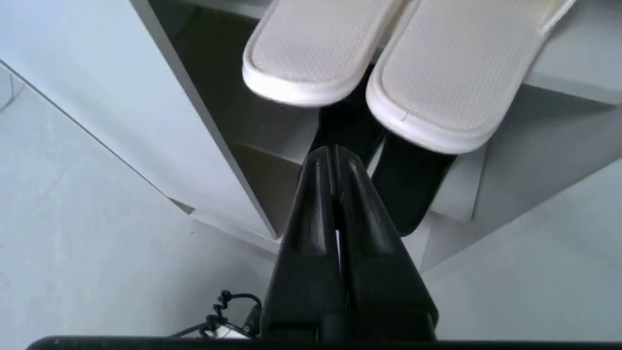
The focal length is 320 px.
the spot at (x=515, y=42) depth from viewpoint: 184 mm
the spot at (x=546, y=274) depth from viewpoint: 220 mm
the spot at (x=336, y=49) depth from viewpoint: 188 mm
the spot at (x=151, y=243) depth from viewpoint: 825 mm
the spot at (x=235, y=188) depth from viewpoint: 444 mm
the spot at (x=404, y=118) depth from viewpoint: 175 mm
